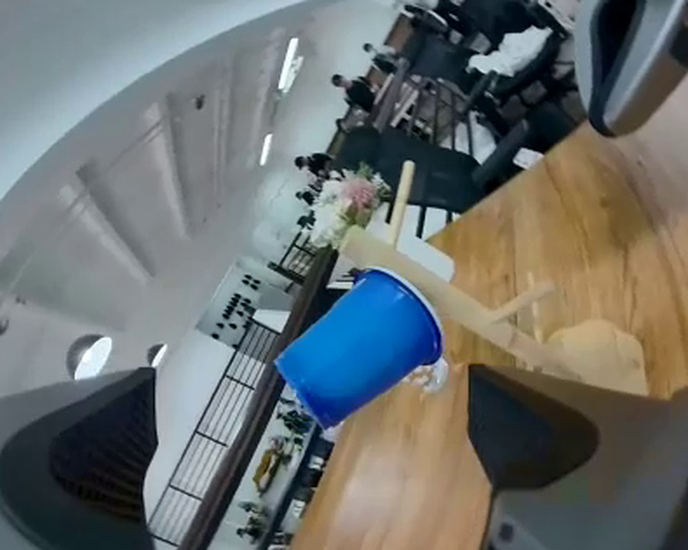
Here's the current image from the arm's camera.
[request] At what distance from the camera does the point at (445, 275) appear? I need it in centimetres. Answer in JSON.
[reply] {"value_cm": 58.7}
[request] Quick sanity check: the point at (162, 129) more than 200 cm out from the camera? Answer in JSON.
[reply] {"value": true}
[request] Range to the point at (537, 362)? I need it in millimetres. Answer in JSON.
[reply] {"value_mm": 208}
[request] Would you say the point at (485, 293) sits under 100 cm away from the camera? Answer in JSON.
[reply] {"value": true}
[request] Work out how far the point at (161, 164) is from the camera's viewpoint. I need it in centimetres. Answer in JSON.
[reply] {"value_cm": 326.5}
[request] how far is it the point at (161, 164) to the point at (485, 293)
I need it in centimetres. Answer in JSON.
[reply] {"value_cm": 450.1}
